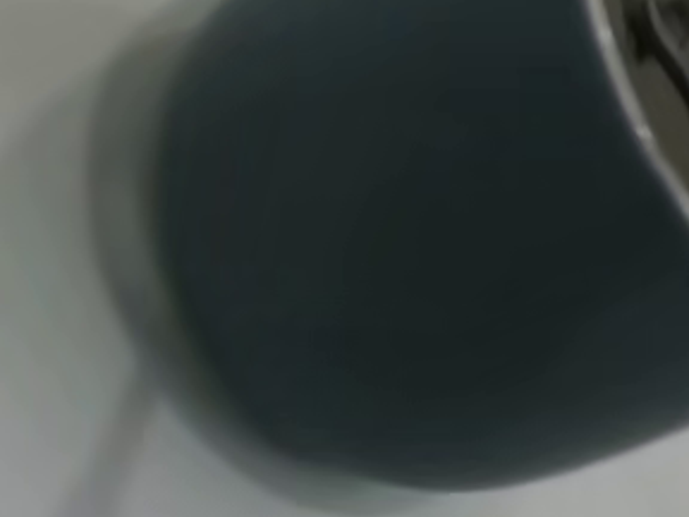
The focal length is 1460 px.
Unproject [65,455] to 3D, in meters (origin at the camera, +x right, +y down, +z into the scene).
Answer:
(-0.040, 0.029, 0.211)

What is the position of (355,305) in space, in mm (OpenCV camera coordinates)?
(1, 6, 196)

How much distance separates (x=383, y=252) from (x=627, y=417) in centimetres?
4.0

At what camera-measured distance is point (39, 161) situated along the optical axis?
0.732 ft

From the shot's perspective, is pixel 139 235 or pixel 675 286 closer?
pixel 675 286

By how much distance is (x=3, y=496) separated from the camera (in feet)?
0.67

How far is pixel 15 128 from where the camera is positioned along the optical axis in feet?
0.73

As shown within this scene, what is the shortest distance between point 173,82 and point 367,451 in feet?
0.22

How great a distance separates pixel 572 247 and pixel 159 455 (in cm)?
8.0

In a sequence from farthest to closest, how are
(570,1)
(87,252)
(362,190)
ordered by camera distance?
(87,252)
(362,190)
(570,1)

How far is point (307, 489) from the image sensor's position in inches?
9.40

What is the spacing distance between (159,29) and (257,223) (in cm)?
5.8

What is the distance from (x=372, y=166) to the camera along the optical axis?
18.6 cm

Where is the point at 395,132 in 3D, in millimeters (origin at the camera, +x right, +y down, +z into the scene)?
(6, -16, 183)

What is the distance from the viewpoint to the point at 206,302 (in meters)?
0.22

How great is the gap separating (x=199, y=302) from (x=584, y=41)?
83mm

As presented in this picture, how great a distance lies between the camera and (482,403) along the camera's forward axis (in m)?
0.20

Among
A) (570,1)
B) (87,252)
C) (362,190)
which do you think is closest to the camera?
(570,1)

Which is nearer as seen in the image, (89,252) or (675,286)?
(675,286)

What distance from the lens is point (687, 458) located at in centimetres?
31.2

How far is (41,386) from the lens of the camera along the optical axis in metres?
0.21

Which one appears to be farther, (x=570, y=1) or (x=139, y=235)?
(x=139, y=235)
